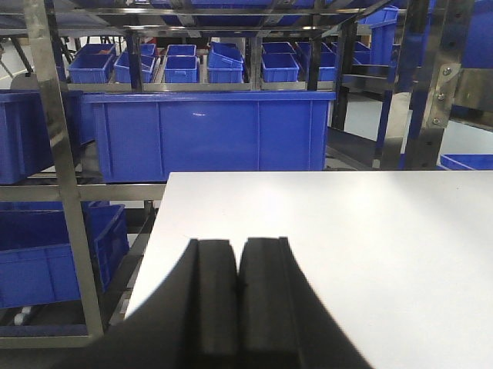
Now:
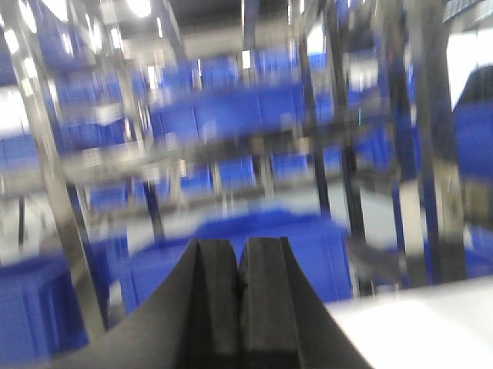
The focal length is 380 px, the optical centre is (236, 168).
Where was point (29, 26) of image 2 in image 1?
out of view
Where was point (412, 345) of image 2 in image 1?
[374, 200]
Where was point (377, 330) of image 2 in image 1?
[343, 186]
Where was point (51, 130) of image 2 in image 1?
out of view
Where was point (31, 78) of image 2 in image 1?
out of view
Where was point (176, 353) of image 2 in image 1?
on the gripper
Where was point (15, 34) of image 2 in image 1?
out of view
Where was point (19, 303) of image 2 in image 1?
out of view
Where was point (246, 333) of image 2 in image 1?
on the gripper
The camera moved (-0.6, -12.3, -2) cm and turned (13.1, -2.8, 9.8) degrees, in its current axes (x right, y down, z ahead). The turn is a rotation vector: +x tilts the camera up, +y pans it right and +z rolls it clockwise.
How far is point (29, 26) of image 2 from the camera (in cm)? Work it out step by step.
Match in image 1: out of view, so can't triangulate
Depth by eye ≈ 73.6 cm
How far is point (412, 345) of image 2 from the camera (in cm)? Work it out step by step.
Match in image 1: (374, 200)
Lens distortion: small
With the camera's turn undone = (374, 200) rotated by (-13.1, 2.8, -9.8) degrees = (413, 264)
Disparity in y = 264 − 345 = -81 px
Pixels from centre = 264 − 168 = 96 px
Depth = (focal length × move down − pixels from centre × move ahead) ÷ disparity = (380 × (-12.3) − 96 × (-2)) ÷ (-81) = (-4674 − (-192)) ÷ (-81) = -4482 ÷ (-81) = 55.3 cm
